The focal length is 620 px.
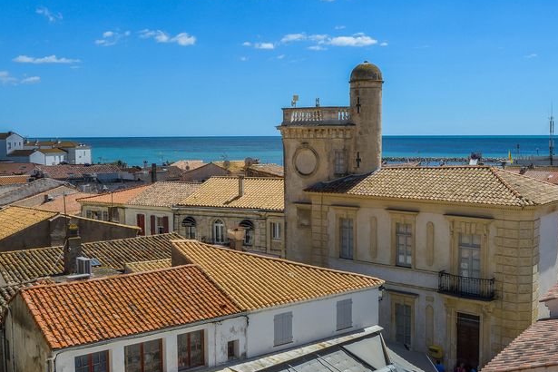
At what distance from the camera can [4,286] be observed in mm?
18818

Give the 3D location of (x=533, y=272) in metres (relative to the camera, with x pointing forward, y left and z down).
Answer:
(23.88, -9.89, 3.37)

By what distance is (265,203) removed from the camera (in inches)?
1494

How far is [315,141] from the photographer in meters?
31.0

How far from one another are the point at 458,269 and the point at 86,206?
30060 mm

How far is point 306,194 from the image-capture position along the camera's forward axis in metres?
30.8

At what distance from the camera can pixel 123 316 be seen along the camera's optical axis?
16465mm

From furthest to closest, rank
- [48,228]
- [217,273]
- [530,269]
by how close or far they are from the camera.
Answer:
[48,228] → [530,269] → [217,273]

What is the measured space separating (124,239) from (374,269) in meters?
11.2

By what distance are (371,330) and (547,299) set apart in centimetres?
856

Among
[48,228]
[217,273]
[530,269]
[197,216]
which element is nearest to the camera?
[217,273]

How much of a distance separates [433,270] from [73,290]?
49.2ft

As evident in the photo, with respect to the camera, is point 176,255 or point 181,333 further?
point 176,255

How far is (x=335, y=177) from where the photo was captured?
30.9 metres

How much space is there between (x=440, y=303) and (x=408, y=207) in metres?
4.25

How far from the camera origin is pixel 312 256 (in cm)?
3073

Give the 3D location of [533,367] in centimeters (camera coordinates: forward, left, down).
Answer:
(963, -399, 286)

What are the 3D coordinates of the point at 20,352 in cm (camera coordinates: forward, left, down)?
(1645, 668, 431)

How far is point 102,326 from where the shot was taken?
52.1 feet

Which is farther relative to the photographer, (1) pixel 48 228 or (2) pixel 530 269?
(1) pixel 48 228

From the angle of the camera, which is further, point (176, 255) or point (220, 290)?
point (176, 255)

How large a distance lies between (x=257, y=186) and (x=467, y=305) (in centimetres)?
1932

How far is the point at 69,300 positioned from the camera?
1659 cm
